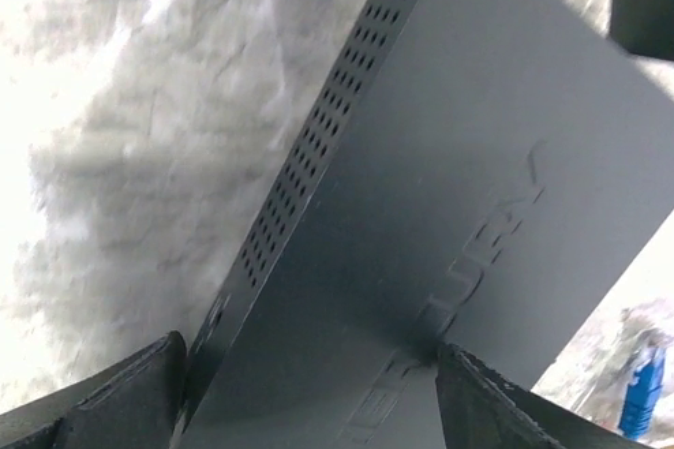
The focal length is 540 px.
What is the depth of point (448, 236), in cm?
13.0
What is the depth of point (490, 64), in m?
0.112
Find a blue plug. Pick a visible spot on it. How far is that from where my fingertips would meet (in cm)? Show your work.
Where the fingertips would meet: at (309, 352), depth ≈ 14.9 cm
Blue plug: at (647, 384), depth ≈ 21.2 cm
Ahead = object depth − fingertip depth = 21.2 − 14.9 = 6.3 cm
Right of the fingertips ≈ 13.2 cm
Down from the fingertips ≈ 2.1 cm
Total distance = √(ahead² + right² + down²) = √(6.3² + 13.2² + 2.1²) = 14.8 cm
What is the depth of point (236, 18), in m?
0.116
